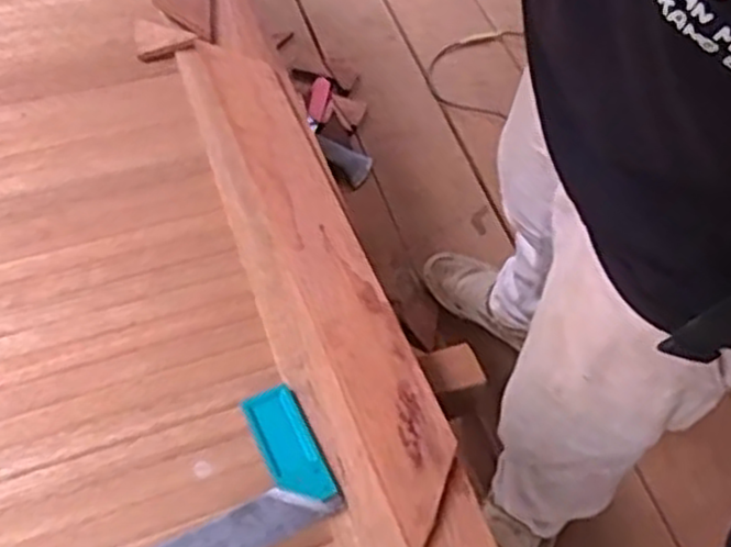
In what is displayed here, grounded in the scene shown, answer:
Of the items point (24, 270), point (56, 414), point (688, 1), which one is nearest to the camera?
point (688, 1)

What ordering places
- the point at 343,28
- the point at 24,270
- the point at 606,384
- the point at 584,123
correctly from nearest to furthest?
1. the point at 584,123
2. the point at 606,384
3. the point at 24,270
4. the point at 343,28

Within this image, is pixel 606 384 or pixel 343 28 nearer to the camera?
pixel 606 384

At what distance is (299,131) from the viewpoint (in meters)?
0.825

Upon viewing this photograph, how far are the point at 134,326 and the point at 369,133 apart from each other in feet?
2.970

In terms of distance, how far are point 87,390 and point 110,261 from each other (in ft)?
0.415

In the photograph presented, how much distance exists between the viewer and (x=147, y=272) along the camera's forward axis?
2.480ft

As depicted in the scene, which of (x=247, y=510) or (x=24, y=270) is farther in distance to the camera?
(x=24, y=270)

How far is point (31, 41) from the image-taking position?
0.909 metres

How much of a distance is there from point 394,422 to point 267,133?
0.323m

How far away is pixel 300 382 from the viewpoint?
0.691 m

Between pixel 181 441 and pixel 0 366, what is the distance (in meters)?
0.164

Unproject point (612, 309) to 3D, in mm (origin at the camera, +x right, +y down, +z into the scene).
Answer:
(167, 23, 544)

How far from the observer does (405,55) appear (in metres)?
1.660

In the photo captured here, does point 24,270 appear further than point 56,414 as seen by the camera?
Yes

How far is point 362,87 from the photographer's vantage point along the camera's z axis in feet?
5.257

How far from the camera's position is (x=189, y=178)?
83.5cm

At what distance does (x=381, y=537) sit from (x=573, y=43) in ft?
1.302

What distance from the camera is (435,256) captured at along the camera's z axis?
1.365 m

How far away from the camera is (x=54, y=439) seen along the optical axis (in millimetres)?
660

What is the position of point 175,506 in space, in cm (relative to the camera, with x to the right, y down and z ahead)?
(-14.0, 17.2, 63.5)

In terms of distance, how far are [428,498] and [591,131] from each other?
333 mm

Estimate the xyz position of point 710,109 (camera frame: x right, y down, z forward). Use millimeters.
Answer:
(123, -59, 280)
